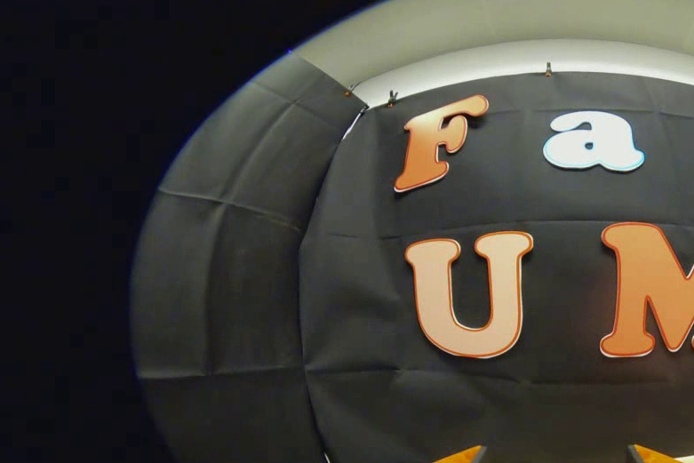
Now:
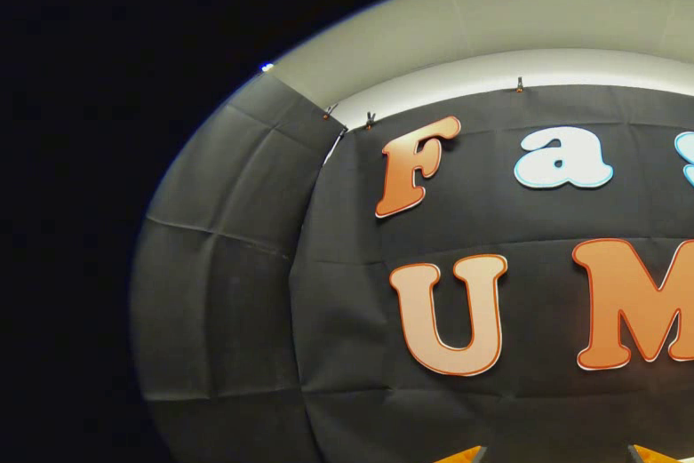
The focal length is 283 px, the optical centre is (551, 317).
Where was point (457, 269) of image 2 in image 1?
[479, 245]
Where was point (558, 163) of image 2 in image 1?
[588, 145]
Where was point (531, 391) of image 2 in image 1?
[549, 377]
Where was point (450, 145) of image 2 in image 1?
[477, 122]
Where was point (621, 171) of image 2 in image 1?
[652, 157]
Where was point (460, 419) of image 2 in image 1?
[472, 404]
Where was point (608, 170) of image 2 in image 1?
[639, 155]
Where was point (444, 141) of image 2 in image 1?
[471, 119]
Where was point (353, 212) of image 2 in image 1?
[370, 187]
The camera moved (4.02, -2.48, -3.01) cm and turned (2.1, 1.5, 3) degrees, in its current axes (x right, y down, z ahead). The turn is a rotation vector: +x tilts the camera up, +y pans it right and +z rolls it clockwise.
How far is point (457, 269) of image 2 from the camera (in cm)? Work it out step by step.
In image 1: (479, 245)
Lens distortion: too large to triangulate
Estimated depth ≈ 74.7 cm
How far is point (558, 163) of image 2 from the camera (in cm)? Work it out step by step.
In image 1: (588, 145)
Lens distortion: too large to triangulate
Estimated depth ≈ 72.7 cm
